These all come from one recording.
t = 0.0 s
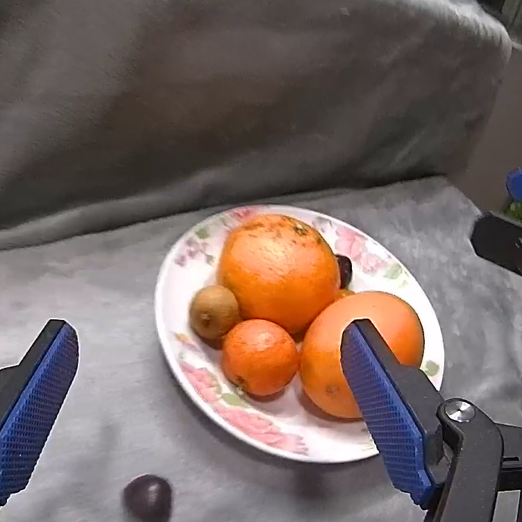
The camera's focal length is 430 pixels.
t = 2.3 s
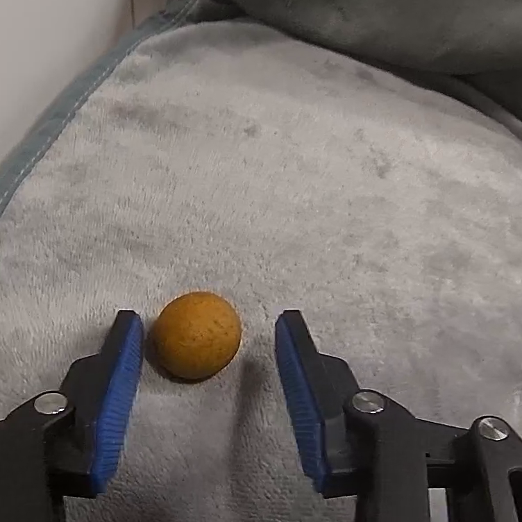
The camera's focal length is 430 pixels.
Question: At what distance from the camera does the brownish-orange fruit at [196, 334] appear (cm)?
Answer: 11.3

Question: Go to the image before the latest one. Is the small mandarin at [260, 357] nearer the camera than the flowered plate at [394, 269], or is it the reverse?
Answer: small mandarin

